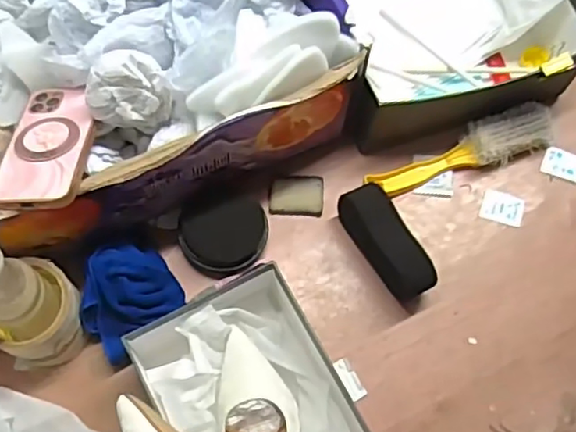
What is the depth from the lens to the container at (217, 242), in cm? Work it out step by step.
Edge pixels: (177, 237), (268, 237)
Physical size across the view ≈ 9.5 cm
Size in the image = 268 − 177 = 91 px
Focal length ≈ 620 px
Distance = focal length × physical size ÷ size in the image = 620 × 9.5 ÷ 91 = 64.7 cm
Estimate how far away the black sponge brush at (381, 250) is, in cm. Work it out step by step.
Edge pixels: (350, 190), (420, 296)
Physical size across the view ≈ 13.0 cm
Size in the image = √((420 − 350)² + (296 − 190)²) = 127 px
Distance = focal length × physical size ÷ size in the image = 620 × 13.0 ÷ 127 = 63.5 cm
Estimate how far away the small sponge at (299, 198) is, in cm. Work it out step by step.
Edge pixels: (268, 196), (324, 196)
Physical size across the view ≈ 6.1 cm
Size in the image = 324 − 268 = 56 px
Distance = focal length × physical size ÷ size in the image = 620 × 6.1 ÷ 56 = 67.5 cm
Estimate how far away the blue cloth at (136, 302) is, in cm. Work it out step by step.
Edge pixels: (161, 255), (86, 333)
Physical size across the view ≈ 10.8 cm
Size in the image = √((161 − 86)² + (333 − 255)²) = 108 px
Distance = focal length × physical size ÷ size in the image = 620 × 10.8 ÷ 108 = 62.0 cm
